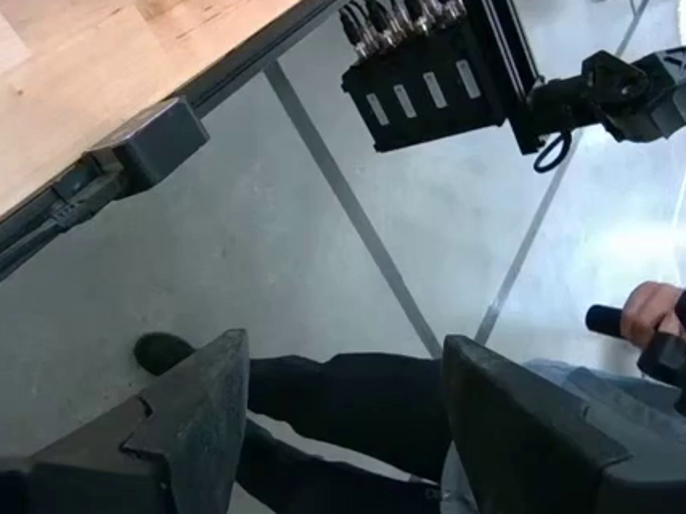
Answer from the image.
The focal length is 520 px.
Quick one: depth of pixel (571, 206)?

3.18m

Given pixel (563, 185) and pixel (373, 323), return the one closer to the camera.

pixel (373, 323)

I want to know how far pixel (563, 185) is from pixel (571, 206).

0.15m

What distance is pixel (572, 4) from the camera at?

3.48m

